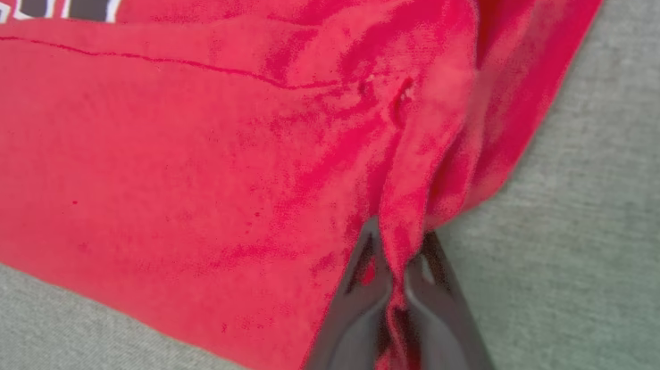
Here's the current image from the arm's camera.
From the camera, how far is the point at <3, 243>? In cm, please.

17.0 cm

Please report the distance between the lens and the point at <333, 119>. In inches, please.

4.3 in

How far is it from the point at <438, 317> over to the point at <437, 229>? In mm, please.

35 mm

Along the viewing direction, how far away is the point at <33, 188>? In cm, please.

16.0 cm

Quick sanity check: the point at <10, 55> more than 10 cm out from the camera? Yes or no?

Yes

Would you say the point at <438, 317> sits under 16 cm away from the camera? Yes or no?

Yes

